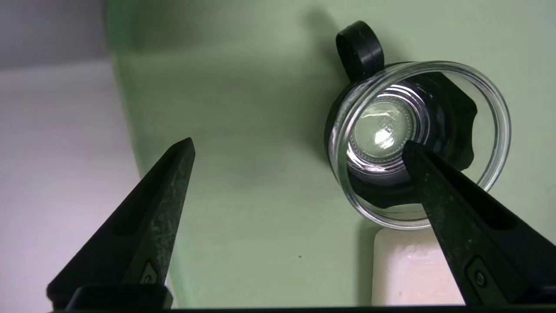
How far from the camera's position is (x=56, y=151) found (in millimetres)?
169

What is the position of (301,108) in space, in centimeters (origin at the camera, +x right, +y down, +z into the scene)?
(1.4, -2.9, 16.5)

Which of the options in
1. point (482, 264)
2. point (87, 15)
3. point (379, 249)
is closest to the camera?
point (482, 264)

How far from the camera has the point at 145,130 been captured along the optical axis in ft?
0.542

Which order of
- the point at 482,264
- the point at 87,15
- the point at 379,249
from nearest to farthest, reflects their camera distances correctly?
the point at 482,264, the point at 87,15, the point at 379,249

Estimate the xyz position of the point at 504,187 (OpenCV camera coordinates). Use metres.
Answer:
(0.151, 0.019, 0.183)

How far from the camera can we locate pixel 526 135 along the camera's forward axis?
6.83 inches

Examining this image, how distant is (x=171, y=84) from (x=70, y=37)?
2.30 inches

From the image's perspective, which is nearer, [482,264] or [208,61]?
[482,264]

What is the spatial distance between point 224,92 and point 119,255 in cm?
11.2

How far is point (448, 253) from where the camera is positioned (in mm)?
92

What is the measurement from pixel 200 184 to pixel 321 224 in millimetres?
83

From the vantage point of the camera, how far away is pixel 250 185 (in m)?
0.177

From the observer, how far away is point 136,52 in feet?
0.501

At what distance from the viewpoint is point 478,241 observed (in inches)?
3.02

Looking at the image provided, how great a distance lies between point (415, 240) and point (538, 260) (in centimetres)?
10.7

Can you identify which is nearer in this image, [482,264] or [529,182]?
[482,264]

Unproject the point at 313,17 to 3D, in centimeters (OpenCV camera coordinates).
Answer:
(1.9, -7.6, 15.1)

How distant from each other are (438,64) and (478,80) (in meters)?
0.020

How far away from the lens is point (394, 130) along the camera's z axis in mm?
169

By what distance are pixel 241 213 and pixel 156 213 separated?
0.104 m

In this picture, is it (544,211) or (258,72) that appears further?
(544,211)

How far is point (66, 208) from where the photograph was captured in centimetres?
17.9
